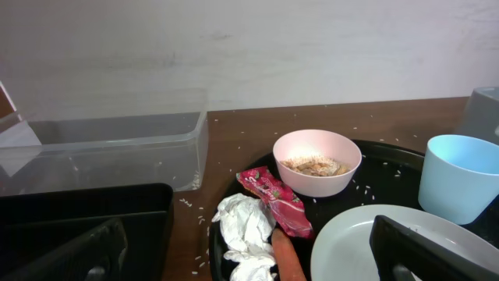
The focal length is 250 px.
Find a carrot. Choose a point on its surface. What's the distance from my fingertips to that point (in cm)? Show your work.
Where the fingertips would meet: pixel (247, 230), depth ~ 9.5 cm
Carrot: pixel (286, 257), depth ~ 24.9 cm
Forward = object depth - fingertip depth = 24.9 - 9.5 = 15.4 cm
Right of the fingertips ~ 3.7 cm
Down from the fingertips ~ 8.1 cm
Straight-line distance = sqrt(forward**2 + right**2 + down**2) = sqrt(15.4**2 + 3.7**2 + 8.1**2) = 17.8 cm
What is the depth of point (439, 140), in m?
0.30
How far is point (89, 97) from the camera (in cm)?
60.7
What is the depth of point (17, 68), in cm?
56.7
